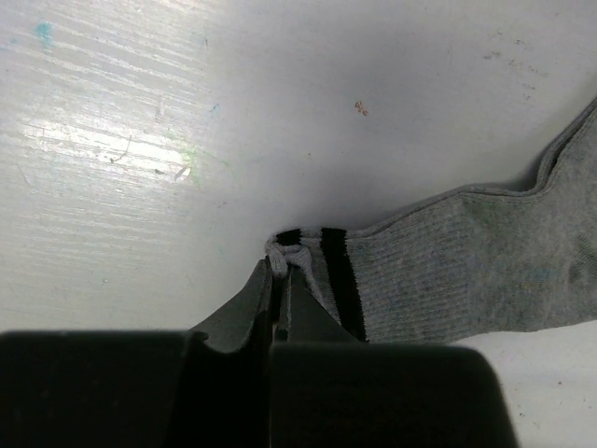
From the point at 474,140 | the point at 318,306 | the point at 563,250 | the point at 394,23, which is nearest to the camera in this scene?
the point at 318,306

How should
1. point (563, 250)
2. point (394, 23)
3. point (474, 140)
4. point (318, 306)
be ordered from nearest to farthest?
point (318, 306) → point (394, 23) → point (474, 140) → point (563, 250)

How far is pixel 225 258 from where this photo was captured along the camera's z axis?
155 mm

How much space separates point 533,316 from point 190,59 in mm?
189

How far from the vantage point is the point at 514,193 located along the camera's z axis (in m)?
0.148

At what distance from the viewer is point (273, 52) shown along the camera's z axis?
0.392 feet

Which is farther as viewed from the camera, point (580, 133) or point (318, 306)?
point (580, 133)

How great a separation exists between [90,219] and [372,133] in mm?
113

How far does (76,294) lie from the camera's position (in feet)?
0.512

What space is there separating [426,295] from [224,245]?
0.094 metres

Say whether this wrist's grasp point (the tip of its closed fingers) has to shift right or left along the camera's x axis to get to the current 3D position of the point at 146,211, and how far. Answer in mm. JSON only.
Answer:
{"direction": "left", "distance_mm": 53}

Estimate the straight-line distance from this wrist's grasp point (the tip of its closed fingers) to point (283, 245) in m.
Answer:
0.011

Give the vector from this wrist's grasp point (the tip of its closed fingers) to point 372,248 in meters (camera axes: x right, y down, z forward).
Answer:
(0.038, -0.008, 0.007)

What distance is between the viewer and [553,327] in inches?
7.16

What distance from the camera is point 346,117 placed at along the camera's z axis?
0.132 m

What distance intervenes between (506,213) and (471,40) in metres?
0.071

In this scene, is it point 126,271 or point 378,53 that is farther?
point 126,271

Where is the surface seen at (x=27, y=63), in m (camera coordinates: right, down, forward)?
(-0.085, -0.051, 0.114)

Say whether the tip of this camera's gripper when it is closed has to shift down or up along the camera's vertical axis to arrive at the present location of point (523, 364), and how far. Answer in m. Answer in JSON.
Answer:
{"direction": "down", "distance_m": 0.061}

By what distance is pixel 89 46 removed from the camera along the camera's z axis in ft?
0.372

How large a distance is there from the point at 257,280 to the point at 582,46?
14.0cm

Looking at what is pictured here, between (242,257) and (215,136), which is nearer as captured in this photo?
(215,136)

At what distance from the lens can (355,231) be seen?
154mm

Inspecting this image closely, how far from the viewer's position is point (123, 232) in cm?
14.5

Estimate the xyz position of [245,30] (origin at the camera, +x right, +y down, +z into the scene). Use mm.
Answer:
(-16, -63, 116)

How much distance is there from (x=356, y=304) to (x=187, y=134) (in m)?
0.103

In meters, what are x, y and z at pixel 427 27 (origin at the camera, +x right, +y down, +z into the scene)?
(0.043, -0.066, 0.120)
